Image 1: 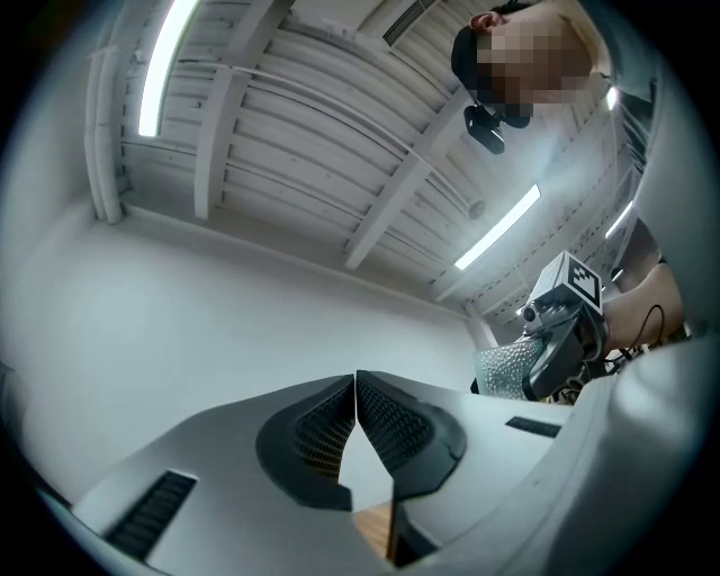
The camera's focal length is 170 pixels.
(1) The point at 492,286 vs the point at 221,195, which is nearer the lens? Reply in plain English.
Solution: The point at 221,195, by the look of it.
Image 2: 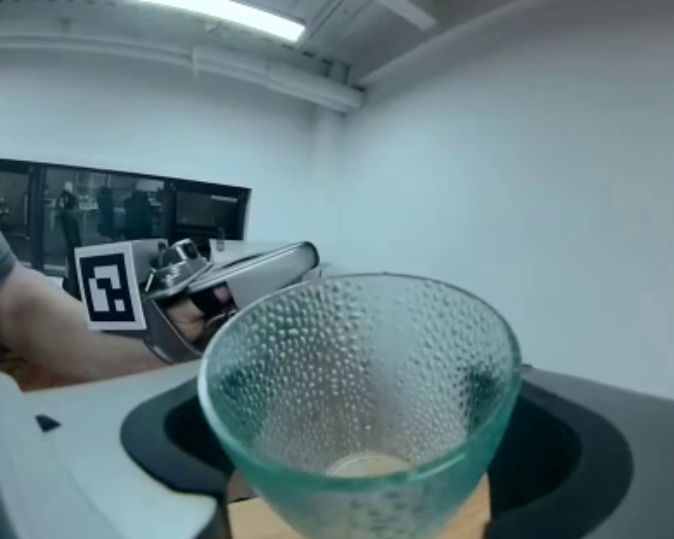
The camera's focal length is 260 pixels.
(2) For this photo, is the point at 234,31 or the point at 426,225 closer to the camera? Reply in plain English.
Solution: It's the point at 426,225.
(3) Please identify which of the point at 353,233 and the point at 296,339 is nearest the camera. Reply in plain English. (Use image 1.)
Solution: the point at 296,339
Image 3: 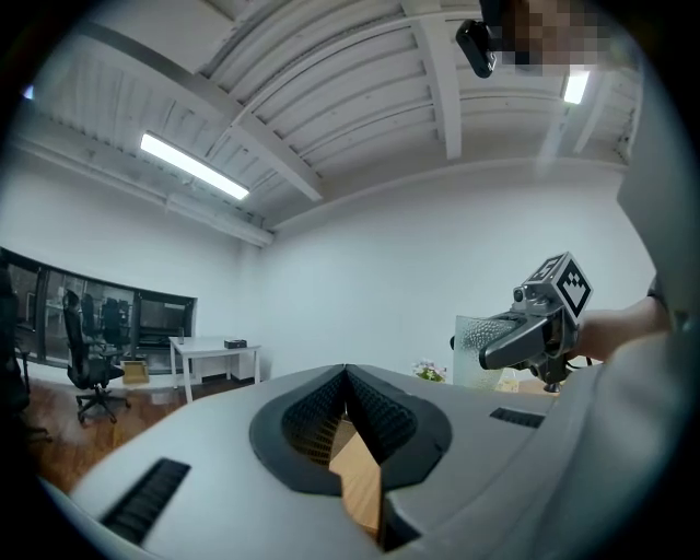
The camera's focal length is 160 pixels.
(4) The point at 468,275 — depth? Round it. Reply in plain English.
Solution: About 1.2 metres.
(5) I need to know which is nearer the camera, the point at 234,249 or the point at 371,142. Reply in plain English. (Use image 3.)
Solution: The point at 371,142 is nearer.
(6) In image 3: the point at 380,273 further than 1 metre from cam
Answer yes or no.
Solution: Yes
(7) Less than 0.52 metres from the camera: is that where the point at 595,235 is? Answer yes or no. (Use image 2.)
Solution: No
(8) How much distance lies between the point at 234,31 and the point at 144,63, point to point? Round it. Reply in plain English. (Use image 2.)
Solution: Somewhere around 1.0 metres.
